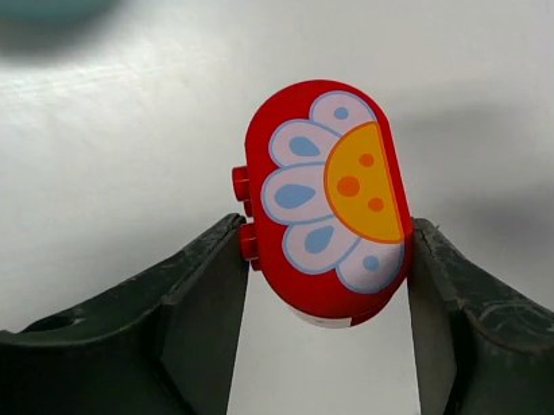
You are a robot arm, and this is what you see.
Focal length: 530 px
- the red oval lego near 334,231 end-to-end length: 6.4 cm
- the red oval lego near 334,231 width (real): 3.8 cm
- range to the red oval lego near 334,231: 13.1 cm
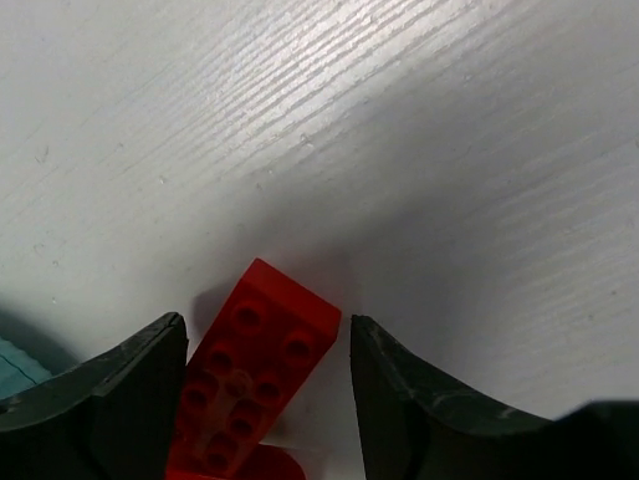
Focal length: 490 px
- the red lego near 272,331 end-to-end length: 6.4 cm
- the red lego near 272,331 width (real): 2.9 cm
- range to the red lego near 272,331: 13.3 cm
